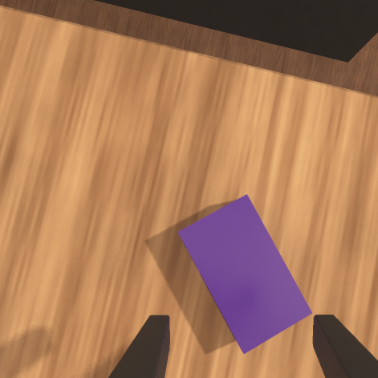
gripper pushed 10 cm where it points... still short of the block seen at column 245, row 274? Write 1 for yes and 0 for no.
0
